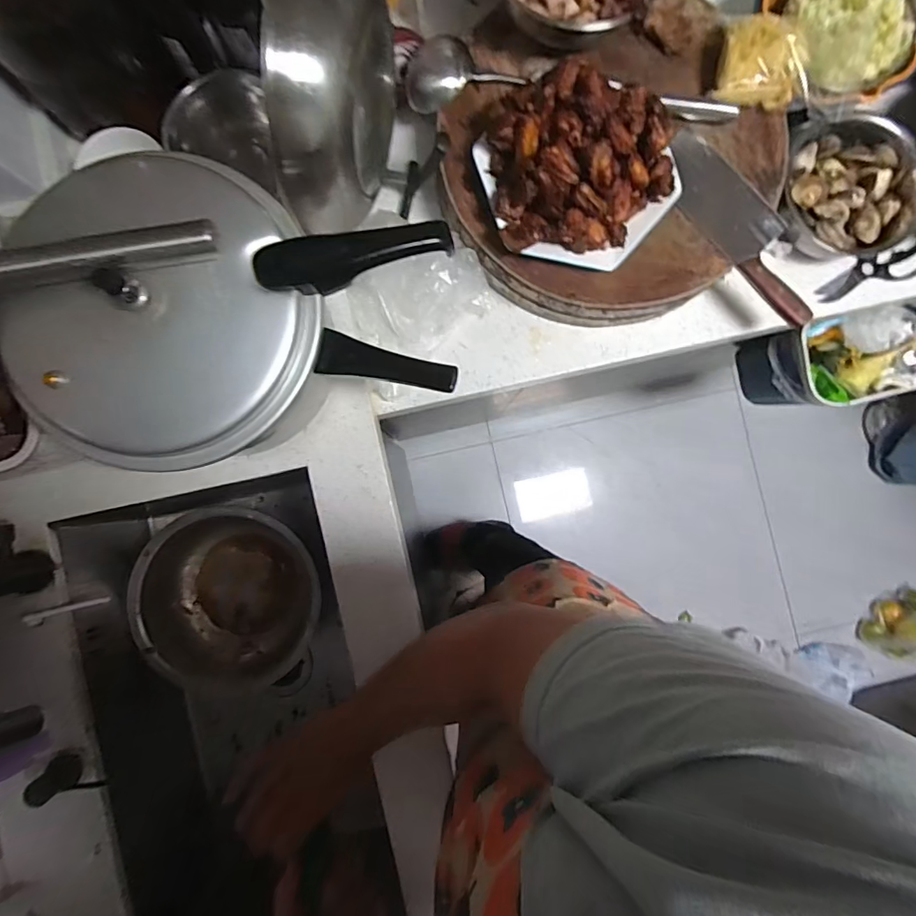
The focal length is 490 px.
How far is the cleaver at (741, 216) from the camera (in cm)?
66.6
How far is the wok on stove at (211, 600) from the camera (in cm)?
83.6
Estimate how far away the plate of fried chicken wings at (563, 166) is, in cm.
60.2
